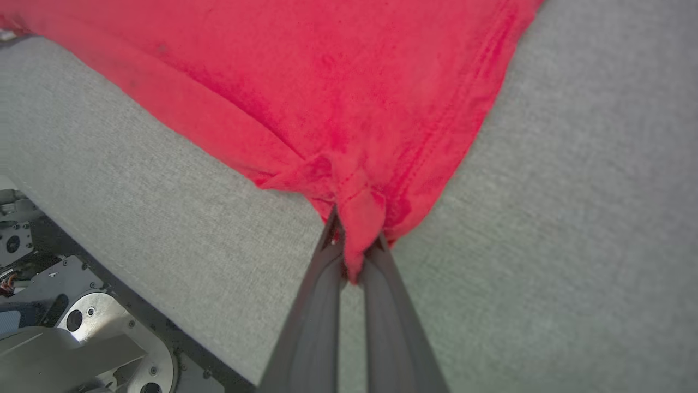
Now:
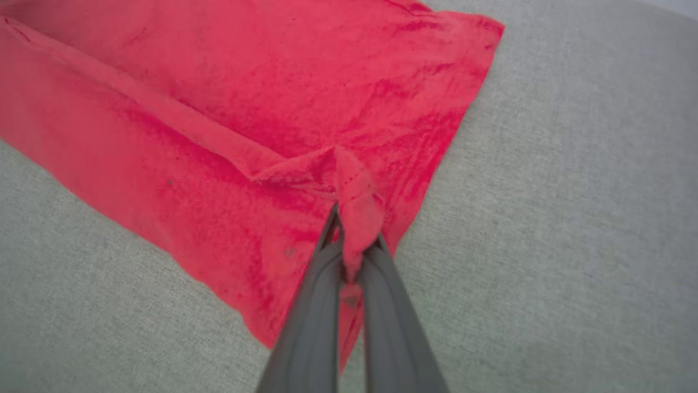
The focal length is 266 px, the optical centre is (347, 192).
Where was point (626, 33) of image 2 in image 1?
out of view
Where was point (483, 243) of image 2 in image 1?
[611, 55]
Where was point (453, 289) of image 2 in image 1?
[580, 91]
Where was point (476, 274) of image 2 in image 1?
[604, 81]
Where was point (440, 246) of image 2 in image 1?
[567, 51]
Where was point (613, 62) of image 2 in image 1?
out of view
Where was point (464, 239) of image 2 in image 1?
[593, 48]
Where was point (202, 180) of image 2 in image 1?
out of view
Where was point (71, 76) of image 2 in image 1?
out of view
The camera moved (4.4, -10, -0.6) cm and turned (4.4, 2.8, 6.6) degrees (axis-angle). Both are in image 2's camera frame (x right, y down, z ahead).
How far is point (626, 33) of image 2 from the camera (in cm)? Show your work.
Match in image 1: out of view, so can't triangulate
Estimated depth ~ 19.7 cm
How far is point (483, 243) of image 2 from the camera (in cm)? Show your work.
Match in image 1: (611, 55)
Lens distortion: too large to triangulate
Estimated depth ~ 14.3 cm
